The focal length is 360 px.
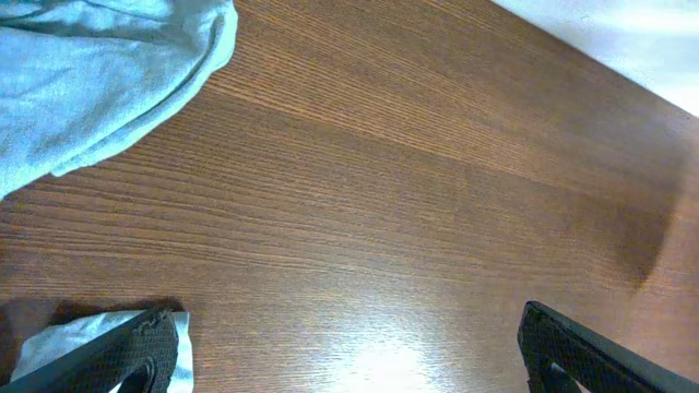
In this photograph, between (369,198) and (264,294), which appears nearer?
(264,294)

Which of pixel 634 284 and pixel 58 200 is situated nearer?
pixel 58 200

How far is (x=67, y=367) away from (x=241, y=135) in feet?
0.585

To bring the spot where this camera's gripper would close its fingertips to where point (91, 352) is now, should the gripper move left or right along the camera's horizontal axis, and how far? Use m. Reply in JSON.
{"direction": "left", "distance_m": 0.049}

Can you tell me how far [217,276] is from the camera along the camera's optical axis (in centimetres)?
22.2

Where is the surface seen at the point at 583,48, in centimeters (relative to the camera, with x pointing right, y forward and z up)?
(24.6, 37.0, 15.7)

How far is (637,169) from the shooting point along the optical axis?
431mm

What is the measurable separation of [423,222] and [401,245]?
27 mm

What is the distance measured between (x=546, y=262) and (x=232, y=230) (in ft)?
1.022

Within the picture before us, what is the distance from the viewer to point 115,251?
197 mm

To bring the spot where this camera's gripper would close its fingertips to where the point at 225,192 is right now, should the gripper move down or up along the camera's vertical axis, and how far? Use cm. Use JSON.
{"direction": "up", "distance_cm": 3.6}

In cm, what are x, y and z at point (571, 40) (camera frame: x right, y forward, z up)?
(22.7, 36.0, 16.0)

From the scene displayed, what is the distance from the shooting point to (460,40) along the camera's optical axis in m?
0.301

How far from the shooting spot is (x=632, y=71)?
0.400 m

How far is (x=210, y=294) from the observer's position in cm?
22.0

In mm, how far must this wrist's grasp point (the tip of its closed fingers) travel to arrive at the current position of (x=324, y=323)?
170

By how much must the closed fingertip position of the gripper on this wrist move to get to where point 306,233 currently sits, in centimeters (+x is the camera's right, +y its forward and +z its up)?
(-3.0, 15.1, 0.9)

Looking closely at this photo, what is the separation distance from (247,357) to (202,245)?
0.081 metres

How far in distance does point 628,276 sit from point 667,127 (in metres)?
0.205

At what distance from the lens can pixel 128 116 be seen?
175mm

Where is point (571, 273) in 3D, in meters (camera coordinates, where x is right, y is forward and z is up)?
(0.240, 0.381, -0.083)

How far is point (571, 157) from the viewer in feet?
1.225

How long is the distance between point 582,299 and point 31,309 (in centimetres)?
47.7

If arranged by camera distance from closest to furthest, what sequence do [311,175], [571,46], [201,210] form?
[201,210]
[311,175]
[571,46]

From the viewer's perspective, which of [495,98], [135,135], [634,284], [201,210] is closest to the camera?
[135,135]

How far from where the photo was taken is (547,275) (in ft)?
1.191
